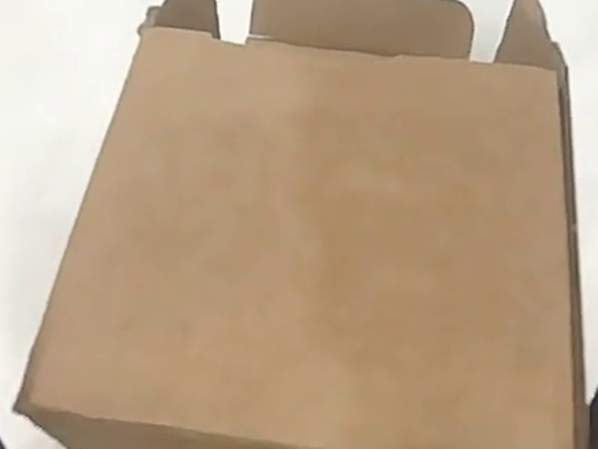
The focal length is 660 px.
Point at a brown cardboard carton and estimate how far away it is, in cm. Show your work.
Pixel: (314, 298)
Opposite edges: (71, 233), (576, 273)
Size in pixels = √((576 - 71)² + (273 - 233)²) = 507 px
Physical size ≈ 8.2 cm
Distance = focal length × physical size / size in pixels = 660 × 8.2 / 507 = 10.7 cm
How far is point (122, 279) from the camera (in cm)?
10.5
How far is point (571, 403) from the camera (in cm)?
9.4
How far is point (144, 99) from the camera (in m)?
0.120
